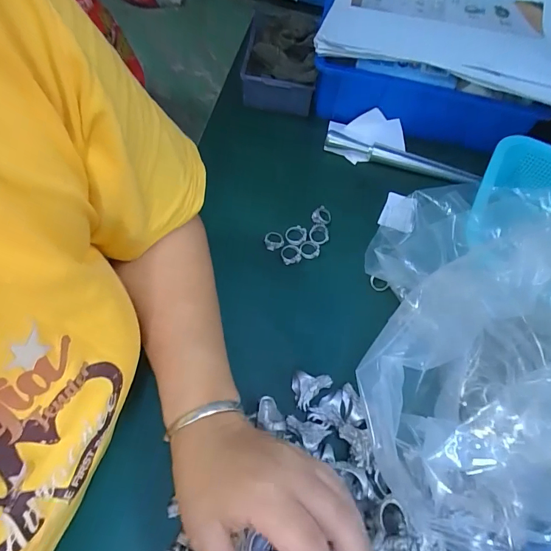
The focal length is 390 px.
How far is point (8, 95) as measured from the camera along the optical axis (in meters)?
0.15

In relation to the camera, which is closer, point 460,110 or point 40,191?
point 40,191

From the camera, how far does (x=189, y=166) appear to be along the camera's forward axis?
0.974ft

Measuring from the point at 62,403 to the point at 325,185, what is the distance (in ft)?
1.29

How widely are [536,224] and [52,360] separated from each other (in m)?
0.38

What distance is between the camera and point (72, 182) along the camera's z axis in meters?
0.19

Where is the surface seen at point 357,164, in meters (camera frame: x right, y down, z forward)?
(0.110, -0.147, 0.498)

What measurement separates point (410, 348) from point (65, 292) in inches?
9.63

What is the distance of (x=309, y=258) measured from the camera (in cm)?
42.6

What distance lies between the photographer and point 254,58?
0.53 m

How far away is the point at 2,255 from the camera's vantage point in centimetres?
16.5

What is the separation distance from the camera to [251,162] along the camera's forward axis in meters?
0.56

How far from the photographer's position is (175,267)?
0.32 m

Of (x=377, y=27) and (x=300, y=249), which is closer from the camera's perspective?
(x=300, y=249)

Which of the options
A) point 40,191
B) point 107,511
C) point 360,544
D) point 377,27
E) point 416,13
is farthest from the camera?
point 377,27

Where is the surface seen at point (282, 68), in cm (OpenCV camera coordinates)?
(1.0, -28.3, 51.2)

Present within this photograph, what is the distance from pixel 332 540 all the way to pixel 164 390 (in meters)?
0.14

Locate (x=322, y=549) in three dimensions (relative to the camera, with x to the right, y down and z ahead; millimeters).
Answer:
(25, 141, 206)

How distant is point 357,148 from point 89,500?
0.46m

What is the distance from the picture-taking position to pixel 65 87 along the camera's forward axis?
170 millimetres

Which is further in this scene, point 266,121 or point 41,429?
point 266,121

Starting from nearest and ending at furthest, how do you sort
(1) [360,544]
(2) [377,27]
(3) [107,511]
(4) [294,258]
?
(1) [360,544] < (3) [107,511] < (4) [294,258] < (2) [377,27]
